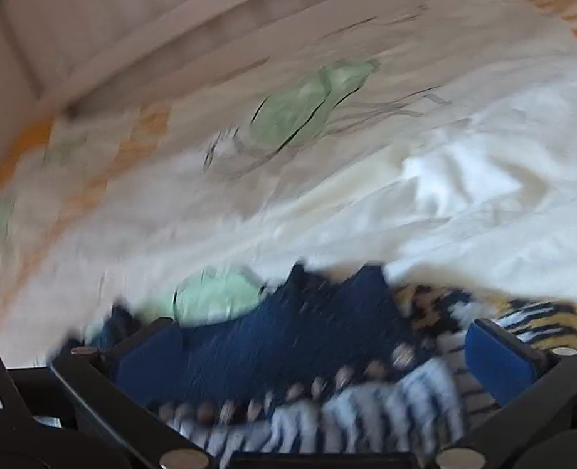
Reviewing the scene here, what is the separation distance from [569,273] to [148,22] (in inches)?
44.84

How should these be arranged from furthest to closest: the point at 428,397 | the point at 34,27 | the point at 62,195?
the point at 34,27, the point at 62,195, the point at 428,397

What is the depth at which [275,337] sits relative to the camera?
25.3 cm

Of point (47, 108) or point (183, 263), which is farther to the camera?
point (47, 108)

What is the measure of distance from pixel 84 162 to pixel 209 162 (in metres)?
0.417

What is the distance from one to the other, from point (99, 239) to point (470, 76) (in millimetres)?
508

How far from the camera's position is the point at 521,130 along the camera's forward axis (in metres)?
0.301

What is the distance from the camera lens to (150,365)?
115mm

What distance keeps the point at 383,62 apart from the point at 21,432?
65.3cm

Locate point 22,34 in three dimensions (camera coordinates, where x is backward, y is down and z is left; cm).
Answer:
(-116.6, -59.1, 82.2)

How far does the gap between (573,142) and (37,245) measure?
0.780 meters

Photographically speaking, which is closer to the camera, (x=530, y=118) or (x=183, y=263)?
(x=530, y=118)

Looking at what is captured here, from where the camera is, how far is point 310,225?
1.198 ft

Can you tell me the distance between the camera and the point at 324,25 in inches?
36.89

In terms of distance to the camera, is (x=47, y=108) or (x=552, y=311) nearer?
(x=552, y=311)

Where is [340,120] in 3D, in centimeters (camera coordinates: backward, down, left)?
(-52.9, -13.2, -5.9)

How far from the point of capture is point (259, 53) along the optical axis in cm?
101.4

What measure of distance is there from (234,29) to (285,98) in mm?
412

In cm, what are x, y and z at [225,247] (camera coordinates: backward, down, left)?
(-40.4, 1.2, 5.5)

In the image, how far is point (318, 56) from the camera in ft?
2.725

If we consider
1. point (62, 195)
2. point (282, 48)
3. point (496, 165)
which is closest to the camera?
point (496, 165)

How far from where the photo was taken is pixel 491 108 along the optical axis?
0.342 m

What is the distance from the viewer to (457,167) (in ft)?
1.041
